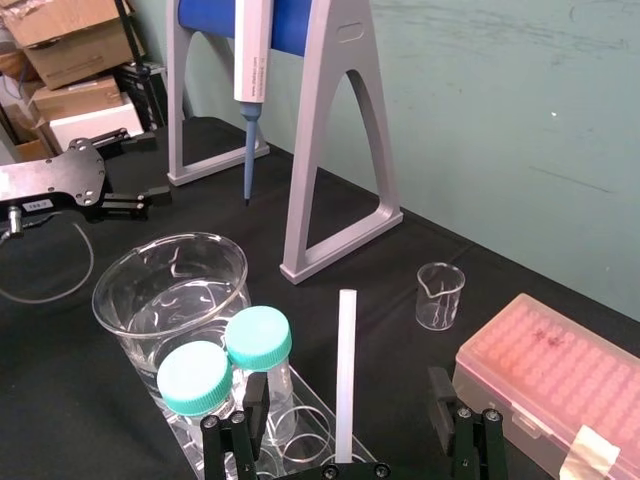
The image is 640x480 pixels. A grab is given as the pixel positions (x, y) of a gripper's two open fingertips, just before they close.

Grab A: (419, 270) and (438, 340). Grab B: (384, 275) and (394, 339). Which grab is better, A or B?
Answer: A

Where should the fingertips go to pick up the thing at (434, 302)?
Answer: [[402, 294], [471, 309]]

